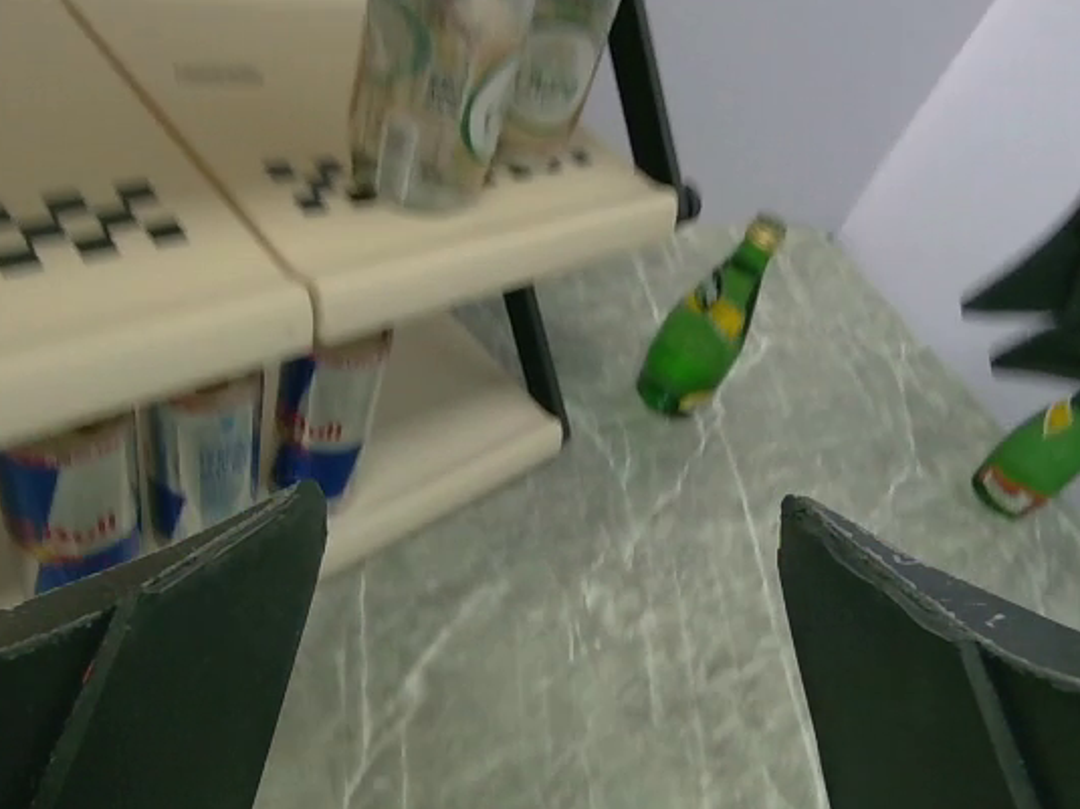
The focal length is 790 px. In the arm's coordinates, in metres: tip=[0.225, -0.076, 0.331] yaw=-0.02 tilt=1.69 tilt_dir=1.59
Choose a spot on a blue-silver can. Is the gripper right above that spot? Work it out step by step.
Blue-silver can: at (204, 430)
Spot straight below the gripper: below the picture
Offset right in the picture ≈ -0.110 m
Offset up in the picture ≈ 0.151 m
Picture right, in the arm's axes = (cos(yaw), sin(yaw)) = (cos(-0.02), sin(-0.02)) = (1.000, -0.020)
Picture up, in the arm's axes = (-sin(yaw), cos(yaw)) = (0.020, 1.000)
Move = offset right × picture right + offset up × picture up = -0.110 × (1.000, -0.020) + 0.151 × (0.020, 1.000) = (-0.107, 0.153) m
Goal = tip + move = (0.225, -0.076) + (-0.107, 0.153) = (0.118, 0.077) m
Length of the move = √((-0.107)² + 0.153²) = 0.187 m
Lined up (within 0.02 m)? 0.187 ≥ 0.02, so no
